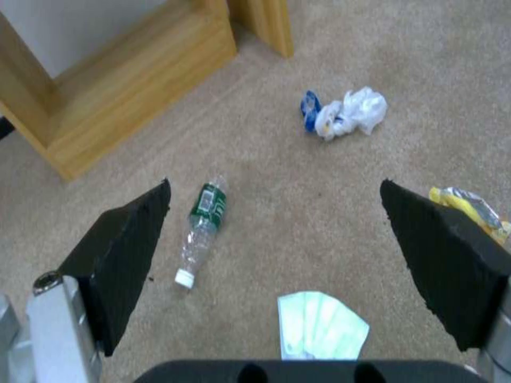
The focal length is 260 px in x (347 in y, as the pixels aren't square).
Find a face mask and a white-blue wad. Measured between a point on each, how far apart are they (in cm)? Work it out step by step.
Face mask: pixel (320, 324), depth ~ 34.4 cm
White-blue wad: pixel (346, 112), depth ~ 48.9 cm
Offset across the image ~ 25.8 cm
Depth offset = 48.9 - 34.4 = 14.5 cm
Distance = sqrt(offset across the image**2 + depth offset**2) = sqrt(25.8**2 + 14.5**2) = 29.6 cm
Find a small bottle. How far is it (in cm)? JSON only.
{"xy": [203, 229], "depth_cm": 44.6}
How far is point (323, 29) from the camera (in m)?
0.723
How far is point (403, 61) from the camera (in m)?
0.567
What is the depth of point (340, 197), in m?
0.448
